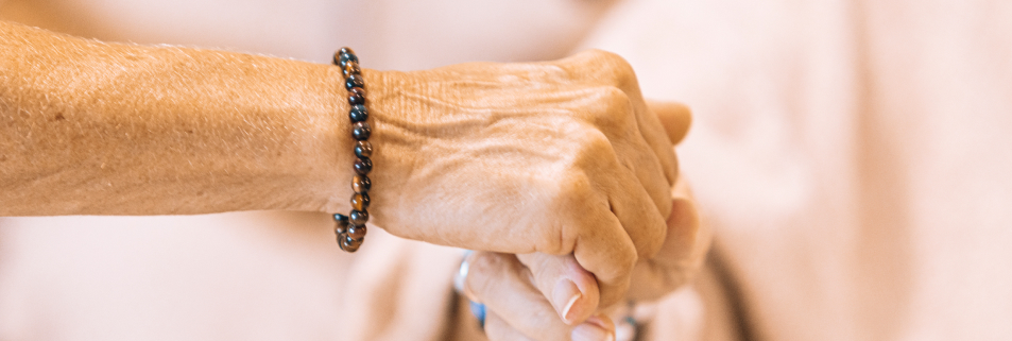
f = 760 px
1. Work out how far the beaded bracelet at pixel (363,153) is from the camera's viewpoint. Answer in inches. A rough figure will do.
9 inches
